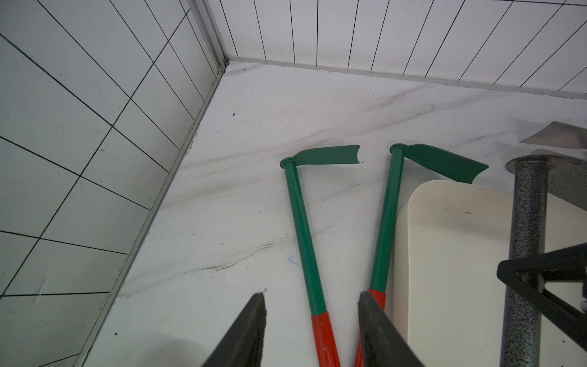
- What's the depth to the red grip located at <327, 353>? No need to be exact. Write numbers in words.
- Twenty-five centimetres
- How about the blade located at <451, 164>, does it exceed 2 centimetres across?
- Yes
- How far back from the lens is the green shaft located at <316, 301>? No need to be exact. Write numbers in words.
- Twenty-seven centimetres
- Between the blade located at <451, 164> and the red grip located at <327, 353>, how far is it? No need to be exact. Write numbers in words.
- Thirty-two centimetres
